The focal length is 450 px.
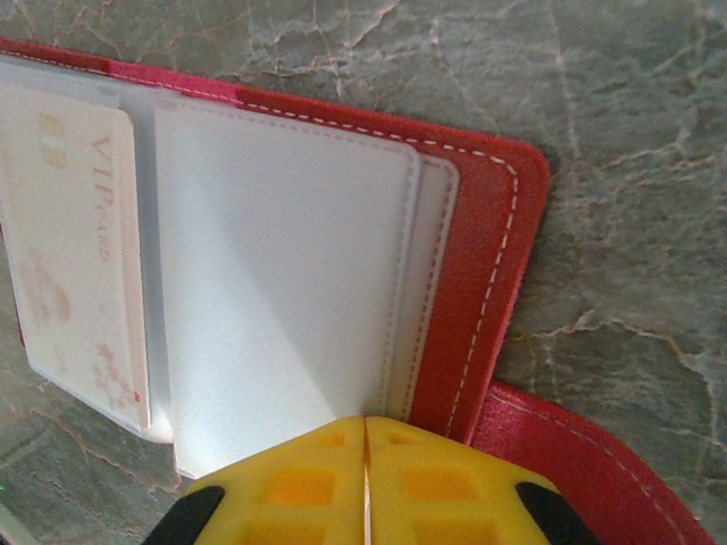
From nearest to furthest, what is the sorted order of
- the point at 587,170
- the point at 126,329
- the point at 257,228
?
the point at 587,170 → the point at 257,228 → the point at 126,329

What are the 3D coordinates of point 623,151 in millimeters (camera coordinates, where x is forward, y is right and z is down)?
(61, 35, -16)

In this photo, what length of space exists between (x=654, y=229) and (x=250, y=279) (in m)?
0.071

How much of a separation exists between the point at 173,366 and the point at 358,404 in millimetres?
52

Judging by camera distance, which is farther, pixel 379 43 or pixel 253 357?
pixel 253 357

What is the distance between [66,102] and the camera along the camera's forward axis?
3.87 inches

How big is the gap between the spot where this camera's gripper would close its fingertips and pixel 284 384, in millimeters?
21

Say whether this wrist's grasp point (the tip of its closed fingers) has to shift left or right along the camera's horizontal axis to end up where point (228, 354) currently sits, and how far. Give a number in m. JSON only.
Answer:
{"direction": "left", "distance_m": 0.032}

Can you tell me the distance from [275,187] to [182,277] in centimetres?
3.5

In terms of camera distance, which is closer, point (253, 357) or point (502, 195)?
point (502, 195)

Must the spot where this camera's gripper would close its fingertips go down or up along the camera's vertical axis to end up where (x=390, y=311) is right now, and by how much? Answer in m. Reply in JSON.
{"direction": "up", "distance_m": 0.028}

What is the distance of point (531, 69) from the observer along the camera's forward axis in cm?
6.3

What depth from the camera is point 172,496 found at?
15.3 cm

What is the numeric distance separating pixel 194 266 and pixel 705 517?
10.3cm

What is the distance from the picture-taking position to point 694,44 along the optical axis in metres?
0.054

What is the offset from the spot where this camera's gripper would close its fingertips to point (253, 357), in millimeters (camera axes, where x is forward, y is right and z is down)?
(4, -25, -16)

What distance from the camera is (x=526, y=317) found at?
0.242ft

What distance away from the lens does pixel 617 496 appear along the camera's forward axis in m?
0.074

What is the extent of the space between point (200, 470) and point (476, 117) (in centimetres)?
11.3

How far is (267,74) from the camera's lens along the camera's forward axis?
0.085 metres

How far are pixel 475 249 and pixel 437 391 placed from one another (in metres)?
0.028

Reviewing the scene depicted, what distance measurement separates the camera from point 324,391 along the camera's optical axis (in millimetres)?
92

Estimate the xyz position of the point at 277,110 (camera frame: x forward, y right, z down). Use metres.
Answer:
(0.081, -0.016, -0.029)

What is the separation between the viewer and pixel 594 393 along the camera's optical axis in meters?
0.072

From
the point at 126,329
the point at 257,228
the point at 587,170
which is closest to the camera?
the point at 587,170

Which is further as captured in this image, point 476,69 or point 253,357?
point 253,357

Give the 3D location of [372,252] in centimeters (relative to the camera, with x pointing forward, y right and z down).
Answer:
(7.7, 0.1, -0.3)
